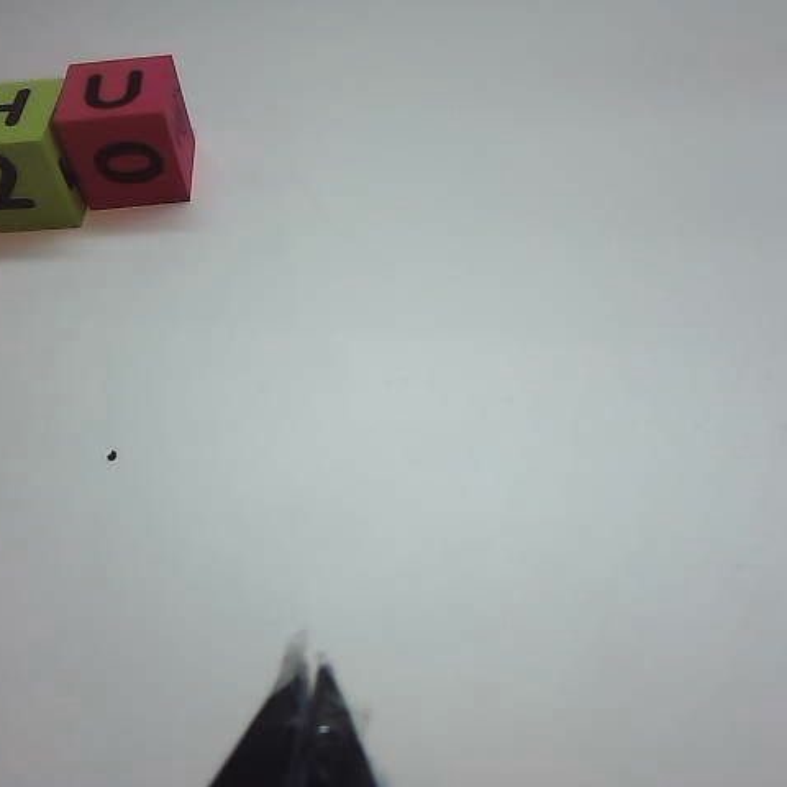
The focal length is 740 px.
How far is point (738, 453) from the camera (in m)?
0.274
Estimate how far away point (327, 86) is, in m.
0.439
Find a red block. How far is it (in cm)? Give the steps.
Location: (118, 122)
Endpoints: (116, 61), (130, 205)
Apparent size = √((130 − 116)² + (205 − 61)²) = 145 px
Real size ≈ 6.7 cm
Distance = focal length × real size / apparent size = 740 × 6.7 / 145 = 34.2 cm
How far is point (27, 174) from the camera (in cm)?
34.2
